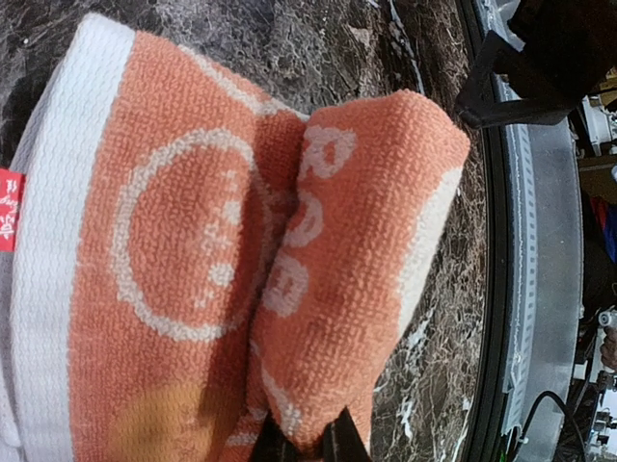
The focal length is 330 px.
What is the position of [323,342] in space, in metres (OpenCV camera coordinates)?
(0.005, 0.023, 0.068)

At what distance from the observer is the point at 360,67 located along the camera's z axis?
142 millimetres

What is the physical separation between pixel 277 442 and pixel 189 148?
68 millimetres

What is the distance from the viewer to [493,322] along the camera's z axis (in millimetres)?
212

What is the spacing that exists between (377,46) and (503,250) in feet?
0.582

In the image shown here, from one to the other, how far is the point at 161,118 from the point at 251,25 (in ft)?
0.244

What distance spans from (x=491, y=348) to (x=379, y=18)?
237mm

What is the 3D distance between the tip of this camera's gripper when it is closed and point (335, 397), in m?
0.031

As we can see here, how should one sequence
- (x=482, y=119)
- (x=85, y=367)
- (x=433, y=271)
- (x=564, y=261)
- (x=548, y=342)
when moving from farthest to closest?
(x=564, y=261)
(x=548, y=342)
(x=433, y=271)
(x=482, y=119)
(x=85, y=367)

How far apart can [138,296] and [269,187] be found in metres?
0.042

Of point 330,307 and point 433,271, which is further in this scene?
point 433,271

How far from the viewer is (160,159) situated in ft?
0.211

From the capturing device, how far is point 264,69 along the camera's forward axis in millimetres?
113

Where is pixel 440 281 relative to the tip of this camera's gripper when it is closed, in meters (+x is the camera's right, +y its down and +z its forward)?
(0.074, -0.027, 0.076)

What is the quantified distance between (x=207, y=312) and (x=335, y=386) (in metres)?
0.034

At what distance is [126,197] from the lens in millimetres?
62

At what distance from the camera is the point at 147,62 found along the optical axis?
59 mm

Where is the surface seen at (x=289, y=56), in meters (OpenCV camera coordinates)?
(-0.004, -0.070, 0.120)

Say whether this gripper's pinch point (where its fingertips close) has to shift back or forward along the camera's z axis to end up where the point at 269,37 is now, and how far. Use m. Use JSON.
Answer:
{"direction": "forward", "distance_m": 0.022}

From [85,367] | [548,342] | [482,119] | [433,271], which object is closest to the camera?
[85,367]

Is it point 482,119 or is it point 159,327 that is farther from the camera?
point 482,119

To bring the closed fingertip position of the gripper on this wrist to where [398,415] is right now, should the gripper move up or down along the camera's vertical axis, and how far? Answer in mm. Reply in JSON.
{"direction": "down", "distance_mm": 39}

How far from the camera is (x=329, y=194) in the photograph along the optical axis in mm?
76

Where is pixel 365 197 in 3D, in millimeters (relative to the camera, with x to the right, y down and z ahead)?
(14, -7, 69)

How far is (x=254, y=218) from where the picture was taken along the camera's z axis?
0.082 metres

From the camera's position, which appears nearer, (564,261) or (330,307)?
(330,307)

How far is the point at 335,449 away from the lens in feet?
0.203
